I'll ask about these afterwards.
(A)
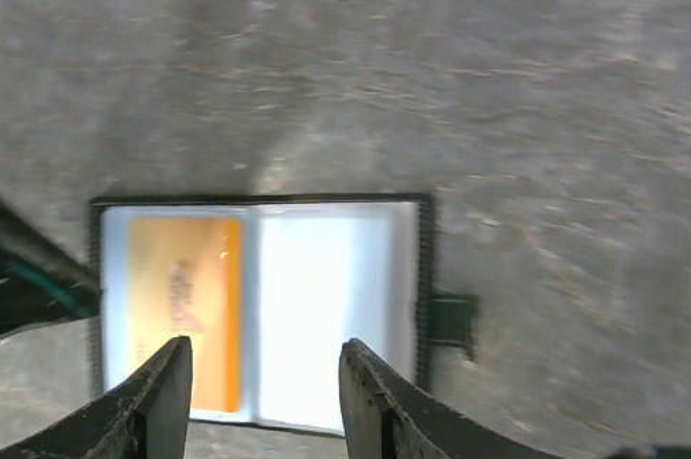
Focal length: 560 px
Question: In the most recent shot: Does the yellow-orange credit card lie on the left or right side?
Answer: left

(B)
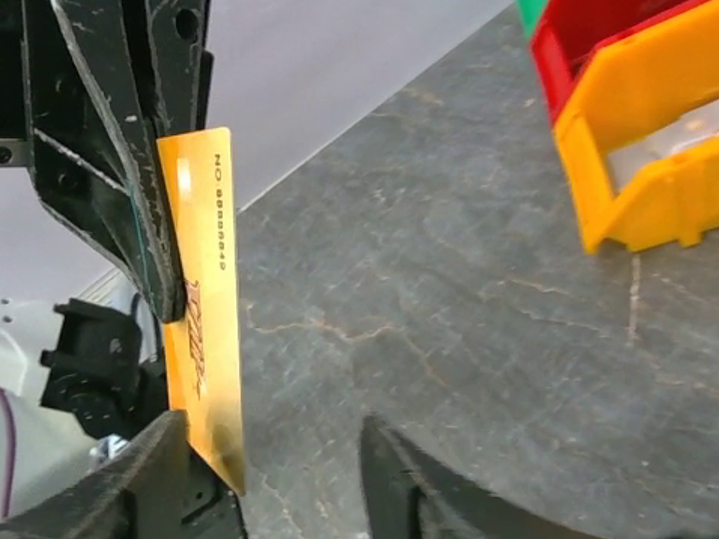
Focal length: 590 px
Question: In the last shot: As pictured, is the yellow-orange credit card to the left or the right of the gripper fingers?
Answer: left

